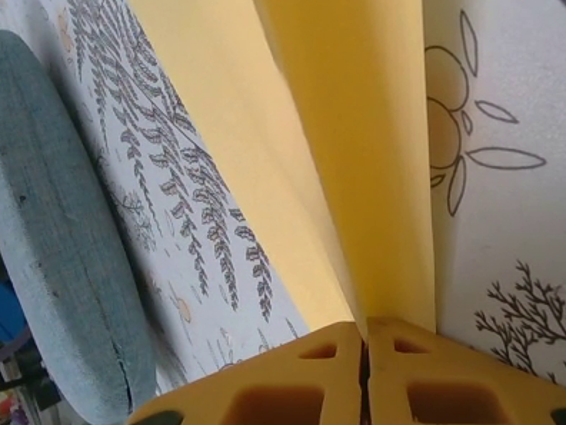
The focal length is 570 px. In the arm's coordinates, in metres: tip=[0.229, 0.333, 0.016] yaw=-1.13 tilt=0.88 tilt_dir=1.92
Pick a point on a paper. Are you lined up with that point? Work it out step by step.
Paper: pixel (283, 22)
Spot straight below the gripper: (378, 340)
Offset right in the image: about -0.011 m
Offset up in the image: about 0.053 m
Image right, in the arm's axes = (cos(yaw), sin(yaw)) = (cos(-1.13), sin(-1.13)) = (0.427, -0.904)
Image up, in the arm's axes = (-sin(yaw), cos(yaw)) = (0.904, 0.427)
Move = offset right * image right + offset up * image up = -0.011 * (0.427, -0.904) + 0.053 * (0.904, 0.427) = (0.043, 0.033) m
Target = tip + move = (0.229, 0.333) + (0.043, 0.033) = (0.272, 0.366) m
Length of the move = sqrt(0.043^2 + 0.033^2) = 0.054 m
Lined up (within 0.02 m)? 0.054 >= 0.02, so no
